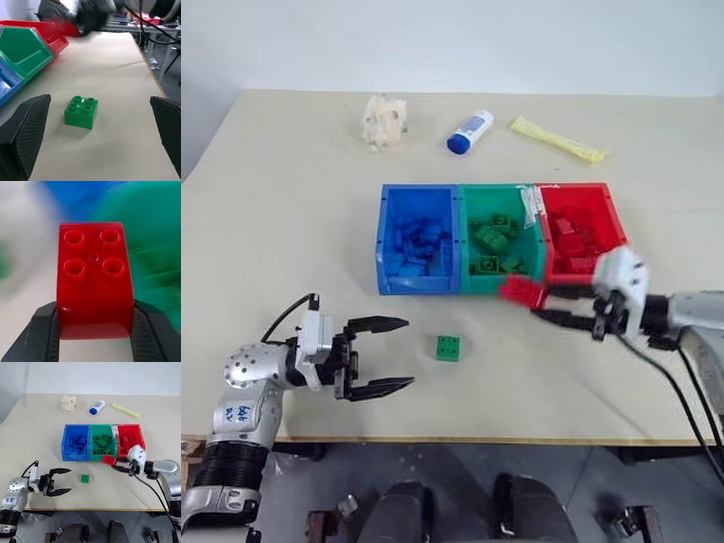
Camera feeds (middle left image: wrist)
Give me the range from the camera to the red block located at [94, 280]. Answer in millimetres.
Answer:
90 mm
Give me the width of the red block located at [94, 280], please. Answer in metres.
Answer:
0.031 m
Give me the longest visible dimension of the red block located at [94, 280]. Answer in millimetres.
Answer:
55 mm
